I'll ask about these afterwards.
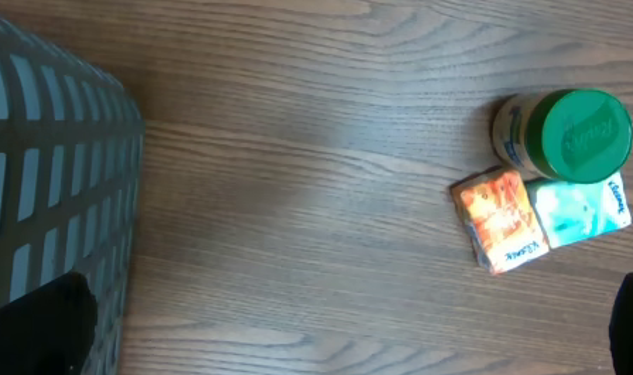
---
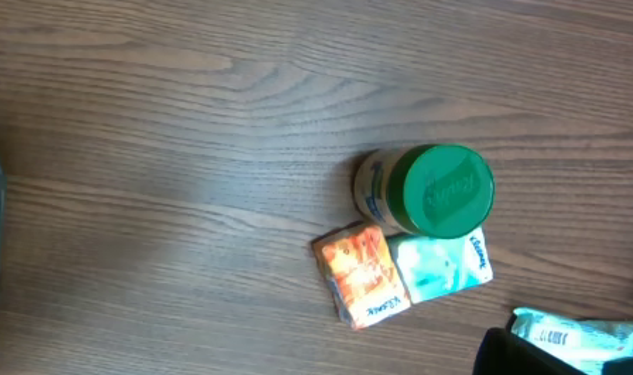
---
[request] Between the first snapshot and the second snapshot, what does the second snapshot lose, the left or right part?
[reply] left
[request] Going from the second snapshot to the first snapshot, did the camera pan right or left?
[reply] left
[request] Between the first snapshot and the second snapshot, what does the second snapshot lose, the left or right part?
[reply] left
